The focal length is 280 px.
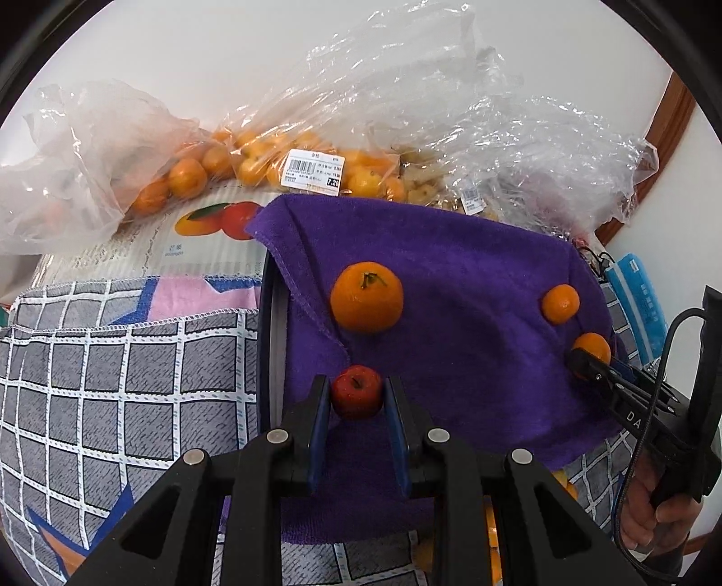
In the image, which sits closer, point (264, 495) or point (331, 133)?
point (264, 495)

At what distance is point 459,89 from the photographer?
0.197 m

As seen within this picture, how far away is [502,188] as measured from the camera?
0.744ft

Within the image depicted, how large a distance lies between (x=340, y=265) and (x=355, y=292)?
0.179 ft

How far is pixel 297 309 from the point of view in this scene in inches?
6.28

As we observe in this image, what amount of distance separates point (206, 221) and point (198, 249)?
3.3 centimetres

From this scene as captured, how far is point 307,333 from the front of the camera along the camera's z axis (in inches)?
6.21

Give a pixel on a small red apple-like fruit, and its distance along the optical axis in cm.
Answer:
(358, 391), 11.3 cm

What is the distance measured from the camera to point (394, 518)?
0.103m

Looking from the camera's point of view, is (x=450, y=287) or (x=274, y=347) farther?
(x=450, y=287)

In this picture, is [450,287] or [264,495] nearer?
[264,495]

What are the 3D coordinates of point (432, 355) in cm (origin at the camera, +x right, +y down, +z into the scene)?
(4.9, 2.7, 17.4)

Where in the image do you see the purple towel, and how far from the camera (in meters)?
(451,280), 0.209 meters

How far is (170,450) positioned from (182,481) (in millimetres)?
91

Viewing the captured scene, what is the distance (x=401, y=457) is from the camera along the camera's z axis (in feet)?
0.235

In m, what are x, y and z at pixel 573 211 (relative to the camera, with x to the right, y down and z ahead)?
(0.252, -0.118, 0.233)

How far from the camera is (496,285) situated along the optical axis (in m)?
0.220

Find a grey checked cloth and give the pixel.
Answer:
(113, 383)

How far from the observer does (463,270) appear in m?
0.220

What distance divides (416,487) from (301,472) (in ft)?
0.101
